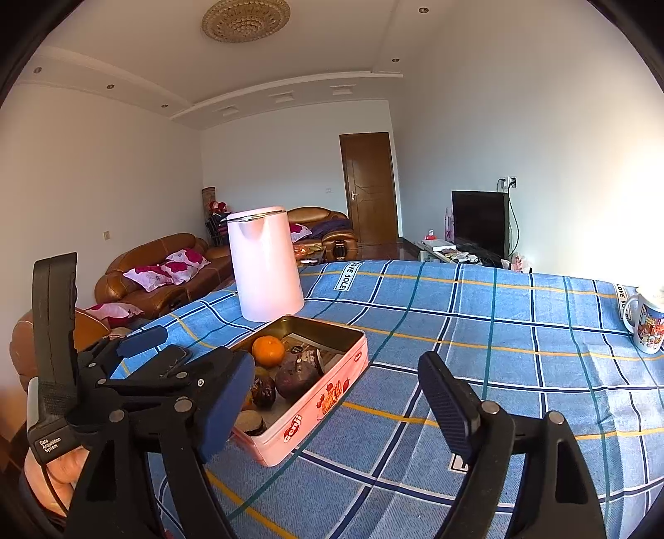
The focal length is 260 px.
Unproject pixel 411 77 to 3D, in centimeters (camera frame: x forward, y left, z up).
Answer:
(243.3, -101.8, 276.6)

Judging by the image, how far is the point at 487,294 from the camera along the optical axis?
40.4cm

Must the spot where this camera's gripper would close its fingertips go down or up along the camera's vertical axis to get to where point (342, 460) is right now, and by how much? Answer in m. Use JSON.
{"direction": "down", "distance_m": 0.122}

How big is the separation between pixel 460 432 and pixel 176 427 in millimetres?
91

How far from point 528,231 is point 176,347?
1.841 m

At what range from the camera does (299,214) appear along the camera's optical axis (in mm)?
3936

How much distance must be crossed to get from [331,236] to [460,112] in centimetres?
230.2

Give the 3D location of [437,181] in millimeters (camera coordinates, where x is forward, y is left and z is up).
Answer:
(2630, -1192, 1210)

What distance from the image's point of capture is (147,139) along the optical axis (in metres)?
2.415

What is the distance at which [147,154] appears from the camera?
2471 mm

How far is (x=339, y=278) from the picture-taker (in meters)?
0.570

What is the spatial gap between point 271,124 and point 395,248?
10.340 feet

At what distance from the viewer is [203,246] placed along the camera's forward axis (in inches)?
136.23

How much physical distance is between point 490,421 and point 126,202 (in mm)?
3510

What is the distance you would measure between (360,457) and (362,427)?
38 millimetres

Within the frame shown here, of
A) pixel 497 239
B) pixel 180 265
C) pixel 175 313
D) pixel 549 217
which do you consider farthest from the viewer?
pixel 180 265

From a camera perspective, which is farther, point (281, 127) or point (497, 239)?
point (281, 127)

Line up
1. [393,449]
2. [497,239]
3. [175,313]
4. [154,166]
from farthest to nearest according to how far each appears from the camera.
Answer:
[154,166], [497,239], [175,313], [393,449]

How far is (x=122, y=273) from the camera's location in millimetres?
1848

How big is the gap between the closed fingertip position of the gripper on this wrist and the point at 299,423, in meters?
0.131

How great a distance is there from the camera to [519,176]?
48.62 inches

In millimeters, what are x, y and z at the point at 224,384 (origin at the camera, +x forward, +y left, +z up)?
(83, 41, -36)

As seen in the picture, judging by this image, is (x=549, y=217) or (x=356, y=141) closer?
(x=549, y=217)

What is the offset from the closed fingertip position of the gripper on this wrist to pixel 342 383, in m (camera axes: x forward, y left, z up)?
(0.145, -0.008, -0.075)

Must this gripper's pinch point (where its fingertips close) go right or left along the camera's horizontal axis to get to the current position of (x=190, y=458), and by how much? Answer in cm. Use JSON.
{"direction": "left", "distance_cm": 4.0}

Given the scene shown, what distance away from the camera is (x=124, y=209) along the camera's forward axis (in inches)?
85.54
